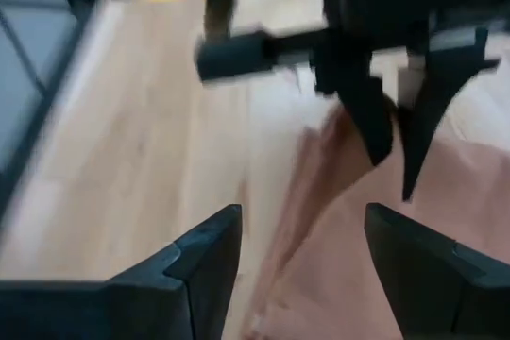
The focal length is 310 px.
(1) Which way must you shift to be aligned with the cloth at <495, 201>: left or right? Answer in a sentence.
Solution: With the gripper as reference, the cloth at <495, 201> sits to the right.
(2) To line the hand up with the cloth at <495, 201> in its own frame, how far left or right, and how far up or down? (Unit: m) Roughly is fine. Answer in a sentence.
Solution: To line the gripper up with the cloth at <495, 201> in its own frame, it should move 0.15 m right and 0.04 m down.
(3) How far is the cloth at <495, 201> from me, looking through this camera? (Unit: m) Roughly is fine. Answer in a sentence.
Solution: Seen from the camera, the cloth at <495, 201> lies at a depth of 0.22 m.
